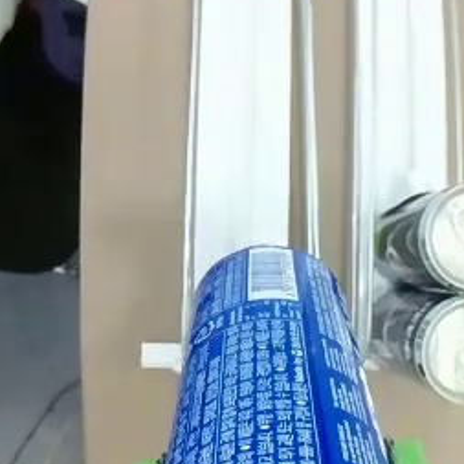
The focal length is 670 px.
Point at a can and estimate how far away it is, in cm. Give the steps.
Location: (455, 239)
Endpoints: (450, 189), (450, 290)
Apparent size = 290 − 189 = 101 px
True size ≈ 5.1 cm
Depth = focal length × true size / apparent size = 670 × 5.1 / 101 = 33.8 cm
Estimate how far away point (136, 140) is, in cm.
45.9
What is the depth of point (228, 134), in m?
0.456
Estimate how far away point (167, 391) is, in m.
0.466
